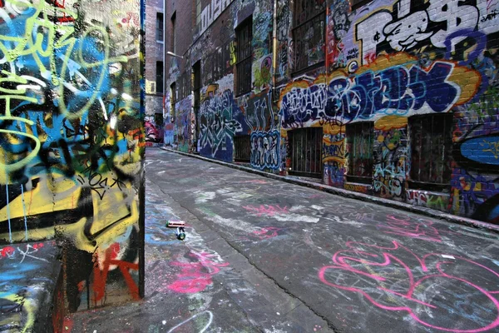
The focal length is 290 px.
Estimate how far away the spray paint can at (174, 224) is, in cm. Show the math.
Edges: (166, 224), (185, 224)
Physical span ≈ 30.6 cm
Apparent span = 185 - 166 = 19 px
Distance = focal length × physical span / apparent span = 290 × 30.6 / 19 = 467.1 cm
